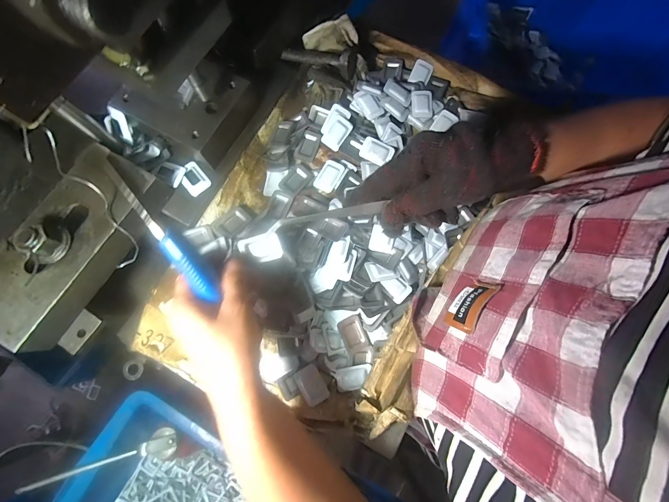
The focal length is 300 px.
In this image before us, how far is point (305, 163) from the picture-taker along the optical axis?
0.39m

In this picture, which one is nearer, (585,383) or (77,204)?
(585,383)

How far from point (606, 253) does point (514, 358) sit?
3.35 inches

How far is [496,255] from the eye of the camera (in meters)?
0.25

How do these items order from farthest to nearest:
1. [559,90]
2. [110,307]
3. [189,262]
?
[559,90]
[110,307]
[189,262]

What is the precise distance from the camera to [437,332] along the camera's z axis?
259 millimetres

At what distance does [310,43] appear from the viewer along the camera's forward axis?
1.286 ft

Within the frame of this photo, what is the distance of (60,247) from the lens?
28.6 cm

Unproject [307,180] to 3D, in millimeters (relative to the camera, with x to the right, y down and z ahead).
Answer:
(-34, -89, 376)

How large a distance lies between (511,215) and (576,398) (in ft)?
0.51

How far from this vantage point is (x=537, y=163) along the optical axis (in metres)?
0.26

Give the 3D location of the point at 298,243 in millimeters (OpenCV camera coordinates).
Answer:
(-40, -8, 339)

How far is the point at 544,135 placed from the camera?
0.887ft

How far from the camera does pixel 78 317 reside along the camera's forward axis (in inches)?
12.17

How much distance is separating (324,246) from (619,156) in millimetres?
299

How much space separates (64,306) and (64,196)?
0.365 ft

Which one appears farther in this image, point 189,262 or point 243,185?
point 243,185

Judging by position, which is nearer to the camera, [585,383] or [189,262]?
[585,383]

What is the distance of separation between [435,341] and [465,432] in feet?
0.23

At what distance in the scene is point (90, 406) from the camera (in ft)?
3.48

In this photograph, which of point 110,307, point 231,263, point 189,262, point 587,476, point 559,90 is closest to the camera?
point 587,476

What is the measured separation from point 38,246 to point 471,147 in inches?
15.40

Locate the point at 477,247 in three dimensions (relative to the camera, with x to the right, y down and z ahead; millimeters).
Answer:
(132, -3, 276)
